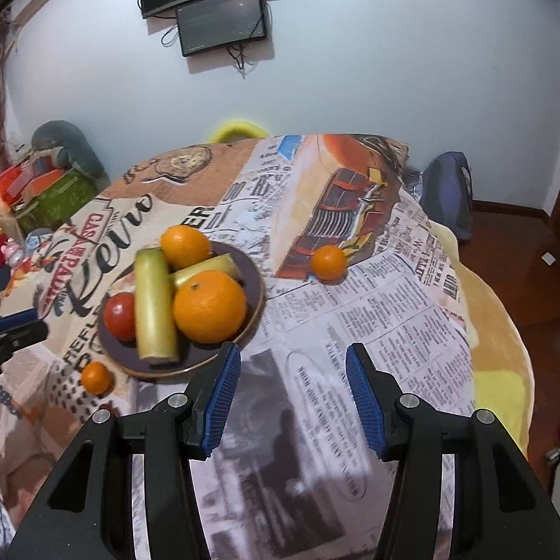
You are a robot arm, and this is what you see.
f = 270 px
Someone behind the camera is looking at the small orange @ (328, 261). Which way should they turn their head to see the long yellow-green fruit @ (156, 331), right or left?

left

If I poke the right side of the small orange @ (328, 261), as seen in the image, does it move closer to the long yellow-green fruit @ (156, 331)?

yes

